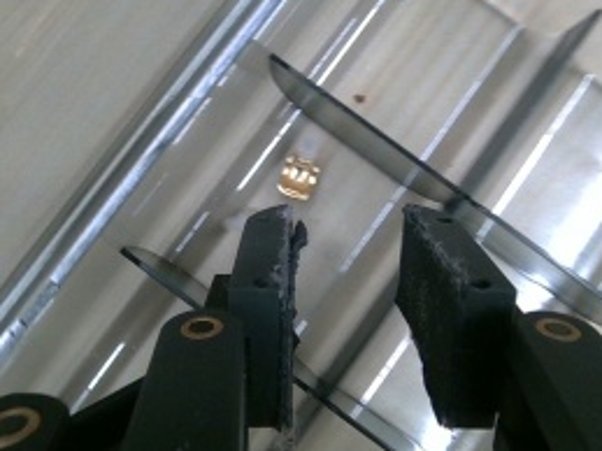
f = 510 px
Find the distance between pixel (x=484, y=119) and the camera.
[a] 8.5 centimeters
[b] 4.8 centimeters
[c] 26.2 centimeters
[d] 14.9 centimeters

[d]

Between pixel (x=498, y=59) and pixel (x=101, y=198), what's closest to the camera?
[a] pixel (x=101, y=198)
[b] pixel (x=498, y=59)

[a]

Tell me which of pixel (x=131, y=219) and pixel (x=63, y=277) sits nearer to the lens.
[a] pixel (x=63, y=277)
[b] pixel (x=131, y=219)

[a]

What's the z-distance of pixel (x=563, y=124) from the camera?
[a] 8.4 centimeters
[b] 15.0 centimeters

[b]

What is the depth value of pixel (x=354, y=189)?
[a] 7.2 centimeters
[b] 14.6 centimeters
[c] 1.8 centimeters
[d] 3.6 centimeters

[b]

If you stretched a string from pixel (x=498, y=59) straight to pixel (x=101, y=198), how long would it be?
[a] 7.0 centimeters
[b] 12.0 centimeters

[b]

